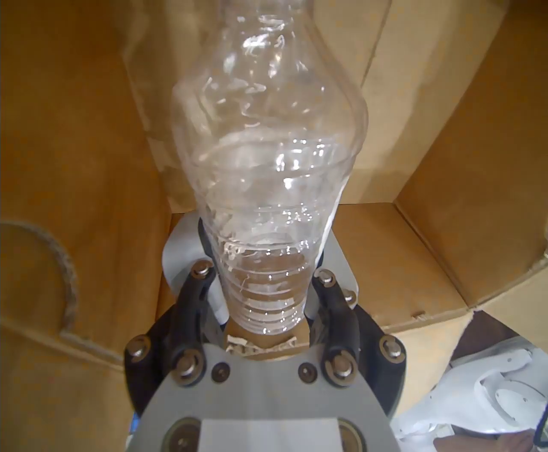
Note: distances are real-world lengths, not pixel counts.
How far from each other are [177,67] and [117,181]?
0.089m

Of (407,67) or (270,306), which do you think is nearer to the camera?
(270,306)

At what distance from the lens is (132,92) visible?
0.141 meters

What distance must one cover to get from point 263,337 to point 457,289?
204 millimetres

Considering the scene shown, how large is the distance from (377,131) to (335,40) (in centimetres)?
9.3

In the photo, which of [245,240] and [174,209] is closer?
[245,240]

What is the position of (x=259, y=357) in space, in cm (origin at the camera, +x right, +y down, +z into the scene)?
(-0.5, 9.6, 14.9)

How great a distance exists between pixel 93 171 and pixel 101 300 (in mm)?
63

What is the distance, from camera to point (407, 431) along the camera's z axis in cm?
41.6

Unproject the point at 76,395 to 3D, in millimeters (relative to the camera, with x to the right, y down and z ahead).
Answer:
(-80, 70, 77)

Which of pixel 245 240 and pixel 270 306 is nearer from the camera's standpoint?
pixel 245 240

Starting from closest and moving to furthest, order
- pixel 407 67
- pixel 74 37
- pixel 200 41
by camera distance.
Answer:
1. pixel 74 37
2. pixel 200 41
3. pixel 407 67

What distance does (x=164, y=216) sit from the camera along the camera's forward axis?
203 millimetres

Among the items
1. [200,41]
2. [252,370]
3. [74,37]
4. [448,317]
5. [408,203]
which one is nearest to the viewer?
[252,370]

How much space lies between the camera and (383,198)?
0.271 m

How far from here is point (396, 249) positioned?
22.5 cm

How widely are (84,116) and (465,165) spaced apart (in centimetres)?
29.3

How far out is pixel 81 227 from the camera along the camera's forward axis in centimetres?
8.5

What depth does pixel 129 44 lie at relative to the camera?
0.119 meters

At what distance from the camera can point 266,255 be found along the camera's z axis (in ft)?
0.300

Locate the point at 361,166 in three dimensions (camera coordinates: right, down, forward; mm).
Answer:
(106, -69, 227)

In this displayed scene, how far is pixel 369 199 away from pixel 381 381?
0.247m

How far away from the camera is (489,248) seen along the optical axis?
0.169 m
